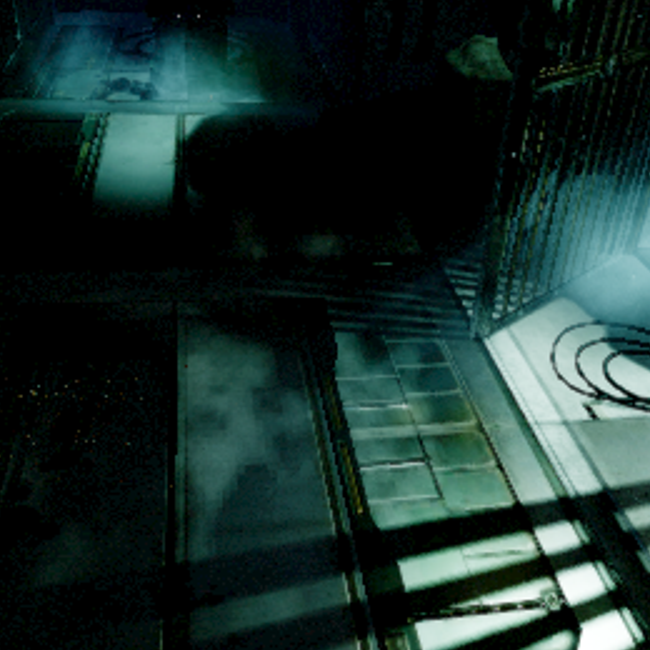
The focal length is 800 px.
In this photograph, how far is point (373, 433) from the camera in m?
3.93

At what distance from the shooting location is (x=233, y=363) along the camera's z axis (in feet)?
14.3

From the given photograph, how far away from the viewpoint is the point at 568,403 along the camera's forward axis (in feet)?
13.8

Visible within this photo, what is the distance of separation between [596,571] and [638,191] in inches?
120

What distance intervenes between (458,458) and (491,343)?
109cm

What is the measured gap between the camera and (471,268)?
18.0ft

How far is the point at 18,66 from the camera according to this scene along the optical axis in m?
9.04

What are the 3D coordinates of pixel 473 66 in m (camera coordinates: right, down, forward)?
(1.26, -2.15, 6.67)

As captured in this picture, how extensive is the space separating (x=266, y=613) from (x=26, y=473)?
131 cm

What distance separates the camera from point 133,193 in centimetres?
622

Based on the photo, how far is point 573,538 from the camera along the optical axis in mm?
3378

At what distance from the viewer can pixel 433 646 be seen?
114 inches

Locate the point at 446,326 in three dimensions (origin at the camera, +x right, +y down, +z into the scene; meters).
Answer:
(0.75, 0.02, 4.82)

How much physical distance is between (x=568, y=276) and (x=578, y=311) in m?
0.26

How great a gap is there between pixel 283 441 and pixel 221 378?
23.6 inches

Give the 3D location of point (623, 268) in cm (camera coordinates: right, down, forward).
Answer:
(214, -39, 560)

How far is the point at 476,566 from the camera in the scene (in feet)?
10.6

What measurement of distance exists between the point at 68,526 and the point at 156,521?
35 cm
